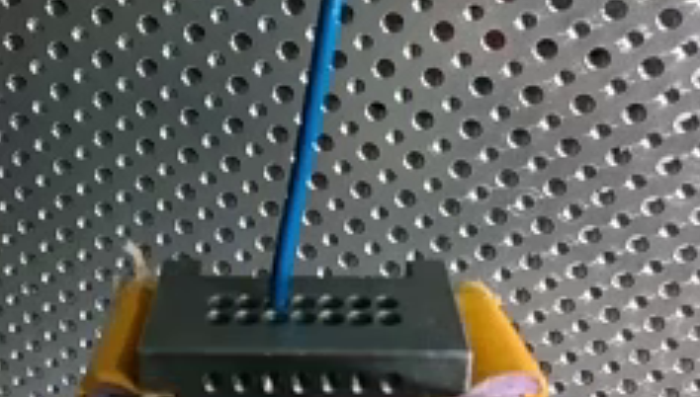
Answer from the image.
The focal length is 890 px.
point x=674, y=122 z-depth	0.36 m
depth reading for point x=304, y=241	0.42 m
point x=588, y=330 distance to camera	0.42 m
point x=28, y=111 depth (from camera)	0.40 m
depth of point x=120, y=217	0.43 m
